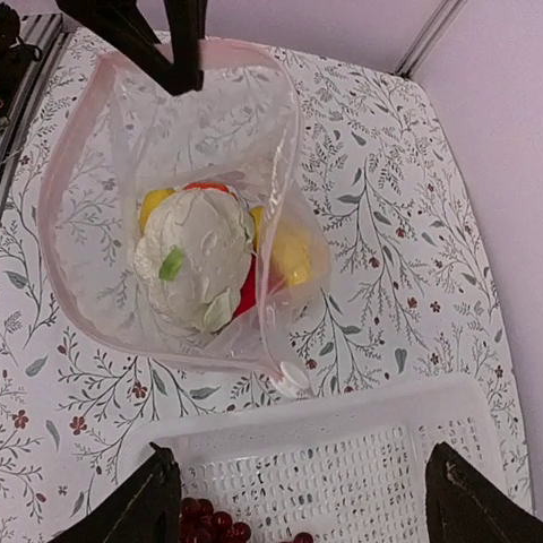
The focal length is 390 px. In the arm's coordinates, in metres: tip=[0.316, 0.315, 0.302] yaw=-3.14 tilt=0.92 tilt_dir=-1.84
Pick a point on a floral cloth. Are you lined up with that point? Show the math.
Floral cloth: pixel (410, 308)
Going straight down, the gripper lands at: (203, 442)
Gap right in the picture ≈ 0.257 m
Gap up in the picture ≈ 0.164 m
Picture right, in the arm's axes = (cos(yaw), sin(yaw)) = (cos(-3.14), sin(-3.14)) = (-1.000, -0.002)
Picture up, in the arm's axes = (-sin(yaw), cos(yaw)) = (0.002, -1.000)
Move = gap right × picture right + gap up × picture up = 0.257 × (-1.000, -0.002) + 0.164 × (0.002, -1.000) = (-0.257, -0.165) m
Goal = tip + move = (0.316, 0.315) + (-0.257, -0.165) = (0.059, 0.150) m
Distance to move = √((-0.257)² + (-0.165)²) = 0.305 m
Lined up (within 0.02 m)? 0.305 ≥ 0.02, so no
